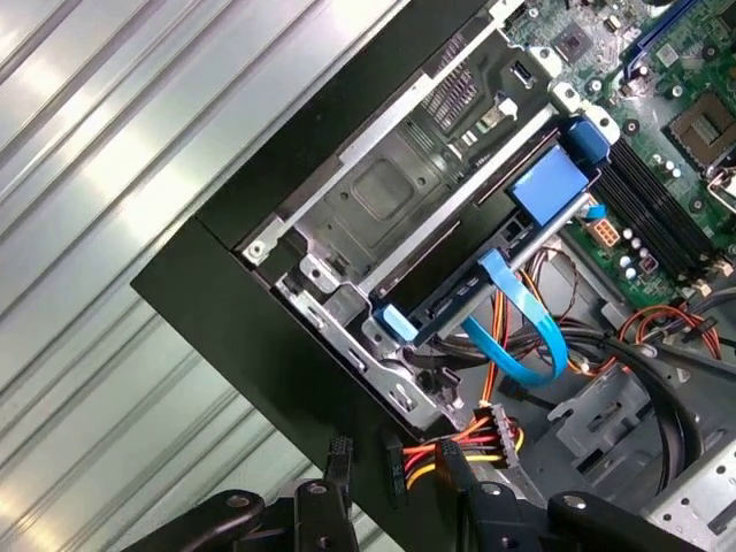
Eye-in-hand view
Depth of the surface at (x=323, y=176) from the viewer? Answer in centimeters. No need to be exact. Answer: 17cm
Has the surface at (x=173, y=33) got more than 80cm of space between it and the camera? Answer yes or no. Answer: no
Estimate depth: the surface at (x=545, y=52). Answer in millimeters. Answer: 176mm
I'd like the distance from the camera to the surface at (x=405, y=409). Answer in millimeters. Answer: 178mm
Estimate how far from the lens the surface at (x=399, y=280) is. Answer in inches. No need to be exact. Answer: 7in
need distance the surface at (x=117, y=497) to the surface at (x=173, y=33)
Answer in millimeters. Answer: 352mm
